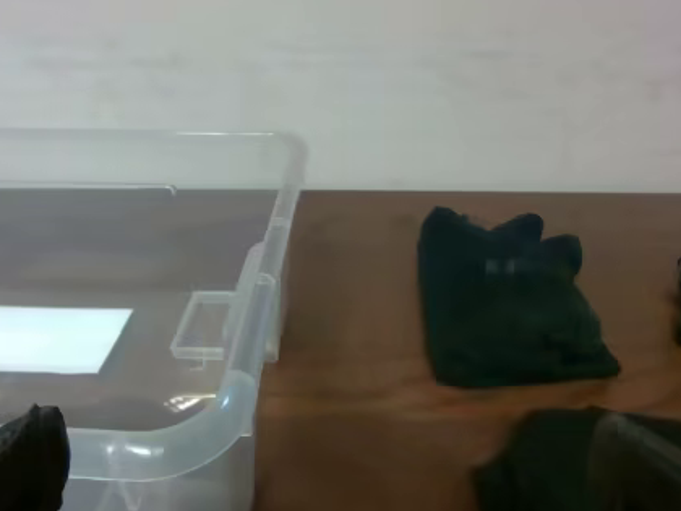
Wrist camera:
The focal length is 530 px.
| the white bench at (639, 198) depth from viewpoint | not visible |
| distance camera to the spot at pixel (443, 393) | 34 cm |
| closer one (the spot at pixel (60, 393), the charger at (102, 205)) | not in this picture |
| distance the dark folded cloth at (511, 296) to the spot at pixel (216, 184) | 22 cm |
